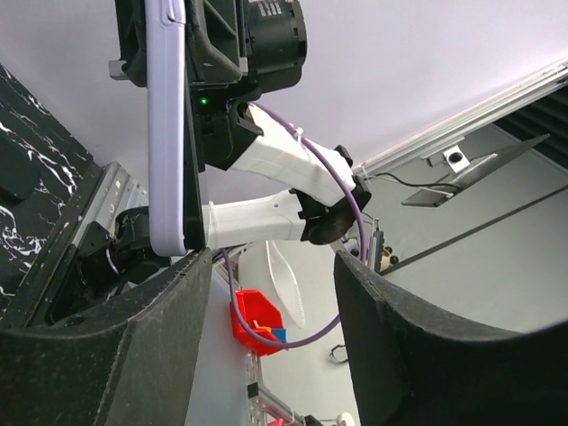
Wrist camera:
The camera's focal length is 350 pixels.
Compute the depth of pixel (167, 149) in camera coordinates. Answer in mm. approximately 119 millimeters
Say how far pixel (134, 402) is from pixel (145, 189). Answer in mm. approximately 767 millimeters
Where along the depth axis is pixel (522, 217), counting from the camera? Answer in mm. approximately 2852 millimeters
Along the optical axis, what's the offset from pixel (134, 402) to pixel (410, 84)? Answer in mm. approximately 641 millimeters
How far from the camera would you say pixel (454, 55) is? Answer in mm. approximately 684 millimeters
